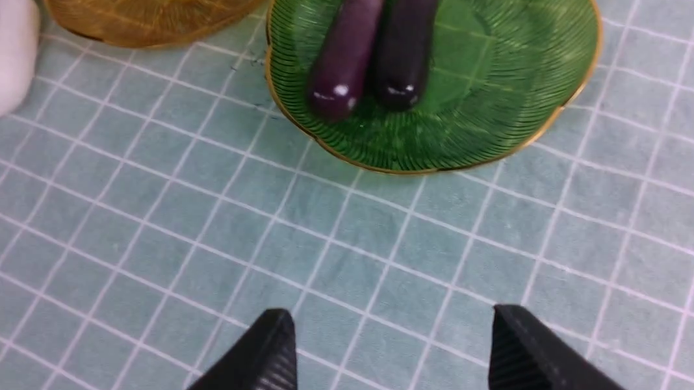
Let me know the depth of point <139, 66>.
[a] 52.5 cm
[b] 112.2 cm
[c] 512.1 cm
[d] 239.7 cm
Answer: a
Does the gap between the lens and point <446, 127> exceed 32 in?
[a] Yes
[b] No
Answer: b
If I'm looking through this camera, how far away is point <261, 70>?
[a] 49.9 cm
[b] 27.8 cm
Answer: a
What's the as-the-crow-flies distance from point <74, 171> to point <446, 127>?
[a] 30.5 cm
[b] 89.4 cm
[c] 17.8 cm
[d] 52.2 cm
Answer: a
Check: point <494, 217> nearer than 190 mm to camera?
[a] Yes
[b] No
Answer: b
